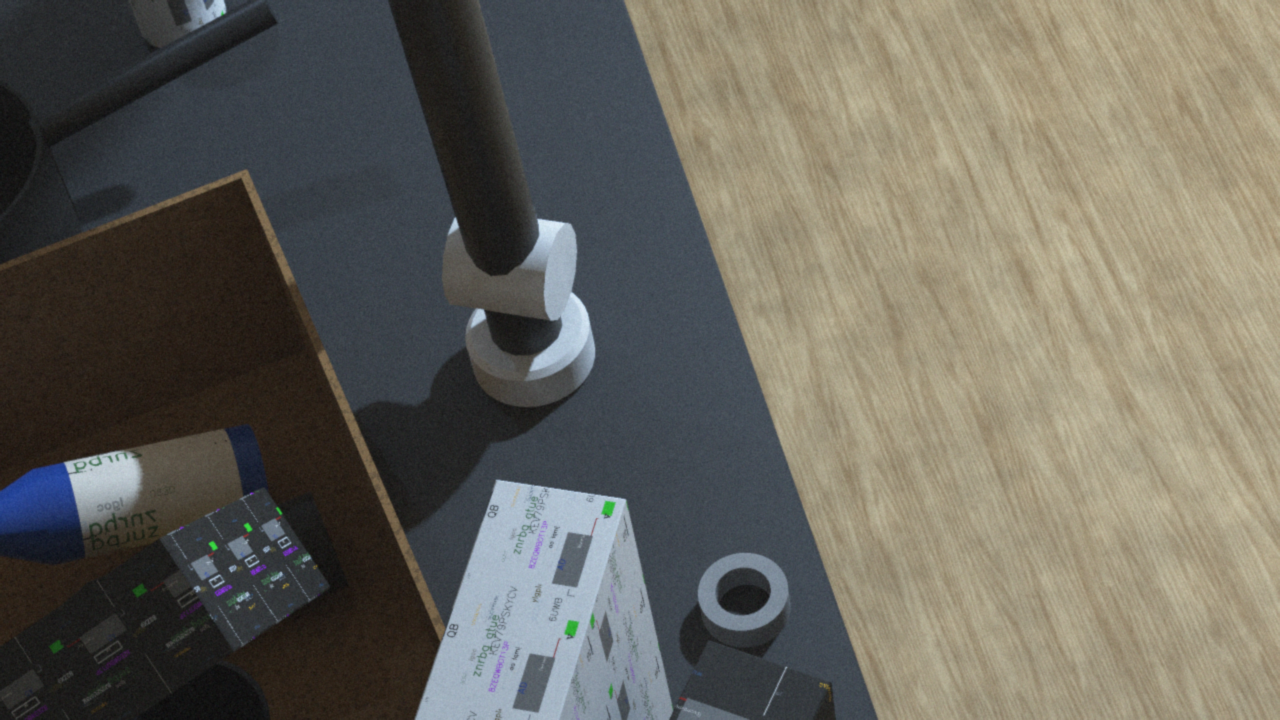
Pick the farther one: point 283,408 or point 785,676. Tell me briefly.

Point 283,408 lies farther out.

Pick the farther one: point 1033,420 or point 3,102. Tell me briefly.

Point 1033,420 lies farther out.

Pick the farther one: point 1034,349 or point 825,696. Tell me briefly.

Point 1034,349 lies farther out.

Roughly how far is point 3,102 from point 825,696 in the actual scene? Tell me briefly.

About 0.78 m.

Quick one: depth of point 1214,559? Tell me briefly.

Somewhere near 2.10 m.

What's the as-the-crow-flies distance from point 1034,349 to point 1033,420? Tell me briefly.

Around 0.08 m, point to point.

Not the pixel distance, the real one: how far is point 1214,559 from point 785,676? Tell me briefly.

My estimate is 1.06 m.

